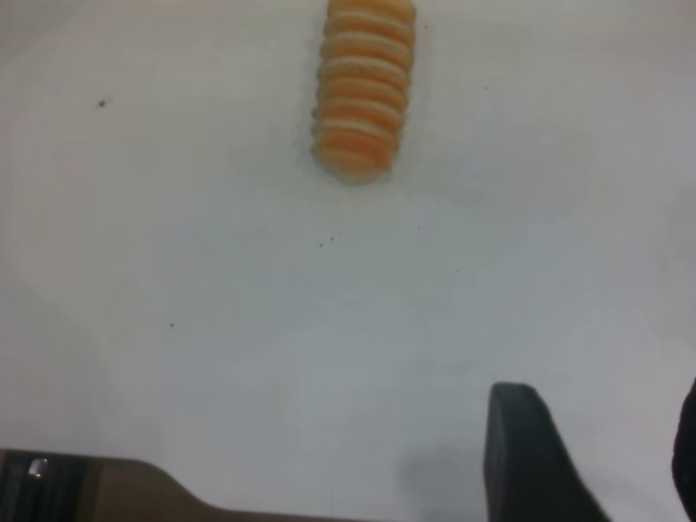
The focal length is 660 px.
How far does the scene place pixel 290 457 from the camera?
0.412 meters

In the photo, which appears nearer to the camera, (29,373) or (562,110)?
(29,373)

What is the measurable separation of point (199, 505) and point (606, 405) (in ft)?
0.851

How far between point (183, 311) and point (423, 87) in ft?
0.757

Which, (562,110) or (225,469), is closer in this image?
(225,469)

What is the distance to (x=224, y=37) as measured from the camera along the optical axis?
0.489 meters

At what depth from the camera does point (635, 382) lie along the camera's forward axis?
0.420m

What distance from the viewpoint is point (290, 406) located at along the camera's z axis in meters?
0.420

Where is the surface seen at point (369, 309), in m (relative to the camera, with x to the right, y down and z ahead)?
(0.018, 0.028, 0.435)

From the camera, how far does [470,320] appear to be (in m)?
0.432

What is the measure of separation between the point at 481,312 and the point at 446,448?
89 millimetres

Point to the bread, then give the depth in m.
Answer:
(364, 92), 0.427 m

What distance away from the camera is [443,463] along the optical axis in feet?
1.342

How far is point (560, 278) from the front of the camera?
0.438m

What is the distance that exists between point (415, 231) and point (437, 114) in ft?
0.290

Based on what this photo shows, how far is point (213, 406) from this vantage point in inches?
16.57

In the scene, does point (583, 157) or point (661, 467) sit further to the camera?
point (583, 157)

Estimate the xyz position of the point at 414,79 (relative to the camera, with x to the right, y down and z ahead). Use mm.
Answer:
(52, -135, 478)
